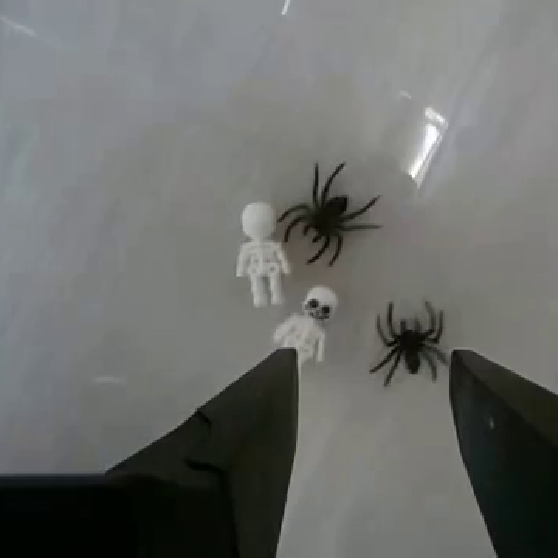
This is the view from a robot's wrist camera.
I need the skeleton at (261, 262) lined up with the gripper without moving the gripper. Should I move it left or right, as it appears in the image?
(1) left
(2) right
2
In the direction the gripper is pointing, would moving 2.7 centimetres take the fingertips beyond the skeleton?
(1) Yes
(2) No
2
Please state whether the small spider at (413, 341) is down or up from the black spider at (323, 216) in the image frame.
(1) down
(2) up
1
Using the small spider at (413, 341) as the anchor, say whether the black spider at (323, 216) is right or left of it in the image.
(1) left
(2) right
1
